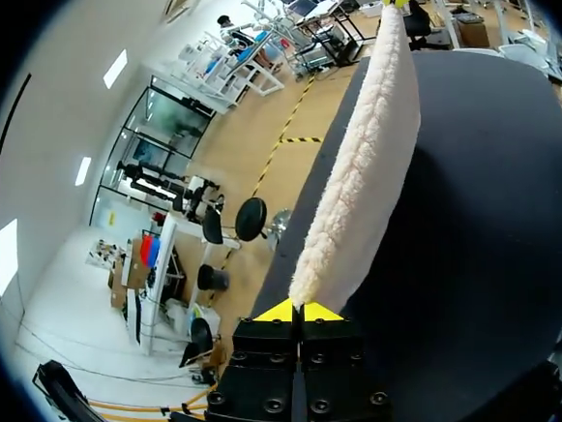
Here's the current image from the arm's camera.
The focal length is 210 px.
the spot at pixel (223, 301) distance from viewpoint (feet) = 5.8
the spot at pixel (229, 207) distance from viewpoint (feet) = 7.6
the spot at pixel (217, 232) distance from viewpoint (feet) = 4.2
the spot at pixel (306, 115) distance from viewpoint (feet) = 6.4
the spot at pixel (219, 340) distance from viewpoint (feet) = 5.3
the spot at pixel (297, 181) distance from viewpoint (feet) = 5.5
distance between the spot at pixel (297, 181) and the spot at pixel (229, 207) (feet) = 3.2
